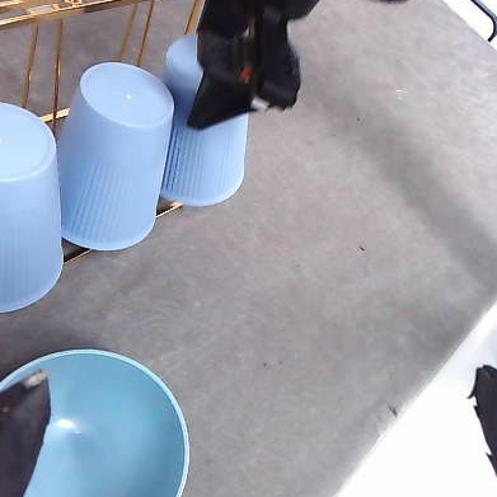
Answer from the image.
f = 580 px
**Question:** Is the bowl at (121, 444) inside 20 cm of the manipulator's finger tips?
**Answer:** no

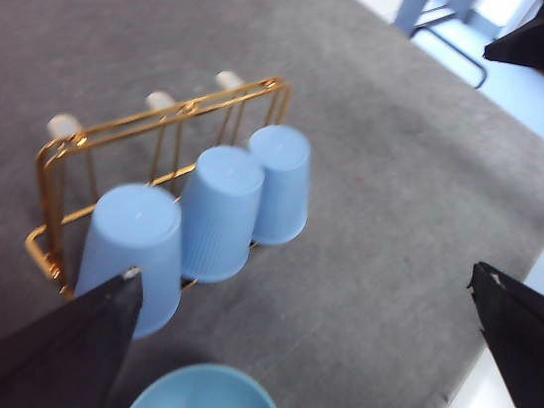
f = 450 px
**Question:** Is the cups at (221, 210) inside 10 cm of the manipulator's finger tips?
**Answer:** no

